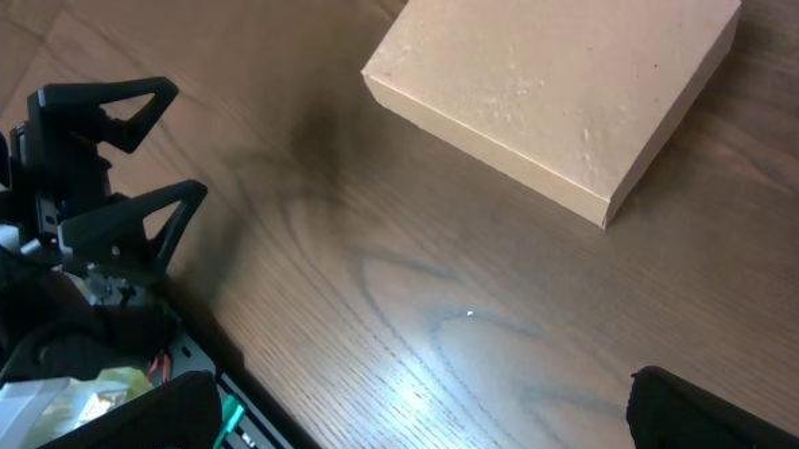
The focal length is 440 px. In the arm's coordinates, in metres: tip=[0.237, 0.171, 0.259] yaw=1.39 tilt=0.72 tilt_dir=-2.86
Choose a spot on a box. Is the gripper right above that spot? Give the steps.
Box: pixel (553, 82)
Spot straight below the gripper: (545, 350)
Offset right in the picture ≈ 0.023 m
Offset up in the picture ≈ 0.164 m
Picture right, in the arm's axes = (cos(yaw), sin(yaw)) = (cos(1.39), sin(1.39)) = (0.180, 0.984)
Picture up, in the arm's axes = (-sin(yaw), cos(yaw)) = (-0.984, 0.180)
Move = offset right × picture right + offset up × picture up = 0.023 × (0.180, 0.984) + 0.164 × (-0.984, 0.180) = (-0.157, 0.052) m
Target = tip + move = (0.237, 0.171) + (-0.157, 0.052) = (0.080, 0.223) m
Length of the move = √((-0.157)² + 0.052²) = 0.165 m
Lined up (within 0.02 m)? 0.165 ≥ 0.02, so no
